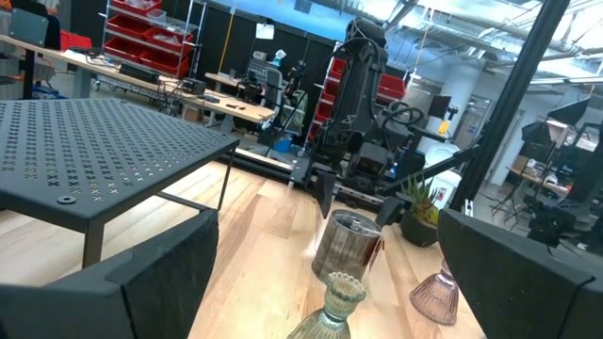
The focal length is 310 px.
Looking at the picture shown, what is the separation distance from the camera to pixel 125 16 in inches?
150.42

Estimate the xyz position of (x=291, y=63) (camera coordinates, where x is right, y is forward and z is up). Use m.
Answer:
(-0.157, 3.885, 1.391)

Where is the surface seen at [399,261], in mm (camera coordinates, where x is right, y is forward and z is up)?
(177, 562, -164)

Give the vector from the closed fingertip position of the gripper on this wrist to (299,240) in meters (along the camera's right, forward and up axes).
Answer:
(-0.018, 0.415, -0.098)

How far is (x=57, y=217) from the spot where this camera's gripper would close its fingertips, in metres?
0.180

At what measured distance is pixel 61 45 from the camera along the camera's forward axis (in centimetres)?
218.5

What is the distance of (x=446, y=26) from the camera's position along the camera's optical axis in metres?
4.141

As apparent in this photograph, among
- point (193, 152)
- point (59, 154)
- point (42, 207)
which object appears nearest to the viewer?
point (42, 207)

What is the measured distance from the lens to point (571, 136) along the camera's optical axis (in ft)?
10.361

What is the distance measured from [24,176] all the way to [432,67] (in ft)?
15.645

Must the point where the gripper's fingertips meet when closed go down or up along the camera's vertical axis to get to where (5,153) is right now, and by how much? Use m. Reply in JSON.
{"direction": "up", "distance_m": 0.033}

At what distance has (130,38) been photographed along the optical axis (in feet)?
12.619

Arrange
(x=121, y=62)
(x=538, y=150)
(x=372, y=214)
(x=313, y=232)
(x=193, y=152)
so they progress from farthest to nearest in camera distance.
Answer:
(x=538, y=150) > (x=121, y=62) > (x=372, y=214) > (x=313, y=232) > (x=193, y=152)

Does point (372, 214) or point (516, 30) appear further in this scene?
point (516, 30)

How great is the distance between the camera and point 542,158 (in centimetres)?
338.4

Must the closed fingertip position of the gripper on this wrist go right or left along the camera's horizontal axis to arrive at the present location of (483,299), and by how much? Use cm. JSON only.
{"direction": "right", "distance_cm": 4.0}

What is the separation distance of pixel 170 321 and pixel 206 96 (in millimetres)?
2319

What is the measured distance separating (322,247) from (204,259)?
1.195ft

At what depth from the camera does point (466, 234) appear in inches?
3.56

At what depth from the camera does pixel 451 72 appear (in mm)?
4245

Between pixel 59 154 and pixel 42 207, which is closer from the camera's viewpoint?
pixel 42 207

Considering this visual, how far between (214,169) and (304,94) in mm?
3115

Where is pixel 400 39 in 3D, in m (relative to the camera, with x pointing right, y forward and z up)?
(1.355, 4.242, 1.867)

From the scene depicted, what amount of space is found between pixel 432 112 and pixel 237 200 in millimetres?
3776

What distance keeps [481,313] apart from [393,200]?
447 mm

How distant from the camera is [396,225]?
2.392 feet

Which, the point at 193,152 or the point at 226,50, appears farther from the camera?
the point at 226,50
